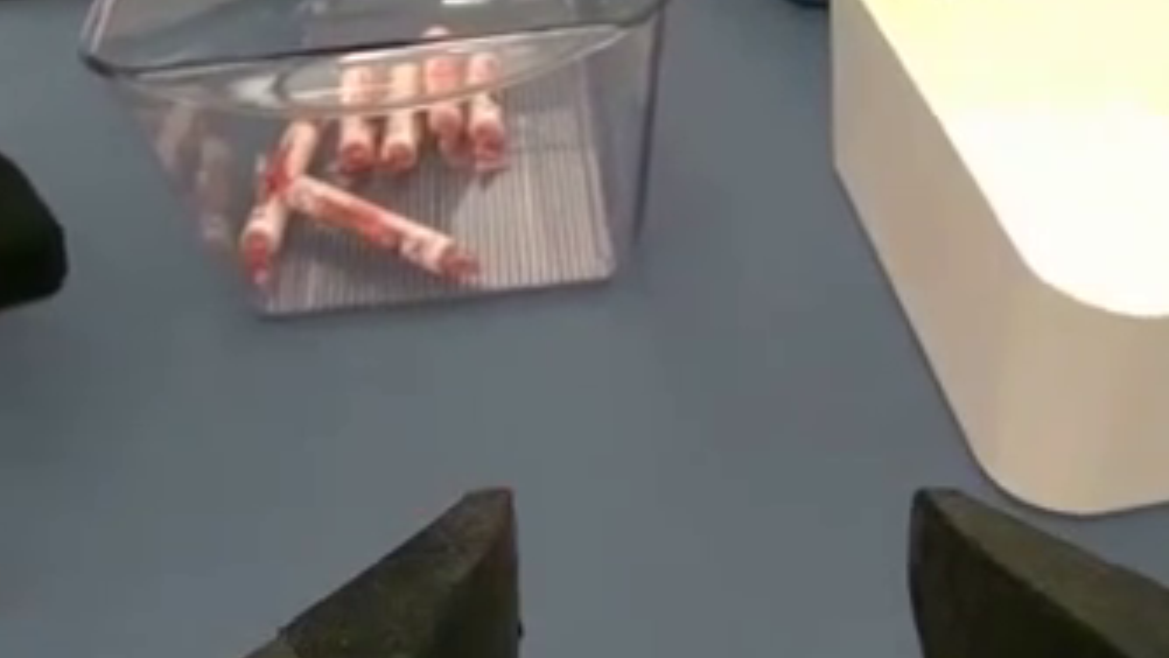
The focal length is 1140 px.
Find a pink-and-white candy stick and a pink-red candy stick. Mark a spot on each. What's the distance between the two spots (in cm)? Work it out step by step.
Pink-and-white candy stick: at (358, 78), depth ≈ 29.5 cm
Pink-red candy stick: at (327, 201), depth ≈ 33.1 cm
Difference across the image ≈ 3.2 cm
Depth difference = 33.1 - 29.5 = 3.6 cm
Straight-line distance = sqrt(difference across the image^2 + depth difference^2) = sqrt(3.2^2 + 3.6^2) = 4.8 cm
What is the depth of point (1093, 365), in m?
0.251
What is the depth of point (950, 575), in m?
0.095
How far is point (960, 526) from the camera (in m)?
0.095
